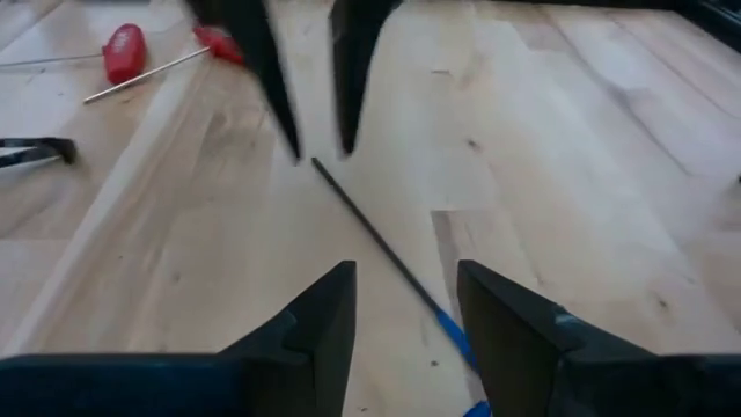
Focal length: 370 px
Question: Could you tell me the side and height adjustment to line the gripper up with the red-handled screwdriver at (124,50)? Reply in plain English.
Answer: Jog 19.3 cm to the left and 7.1 cm up.

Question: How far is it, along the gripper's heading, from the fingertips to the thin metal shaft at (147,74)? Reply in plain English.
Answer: 19.5 cm from the fingertips.

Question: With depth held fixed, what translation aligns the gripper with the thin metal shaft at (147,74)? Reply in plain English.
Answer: Move the gripper 17.8 cm to the left and 5.4 cm up.

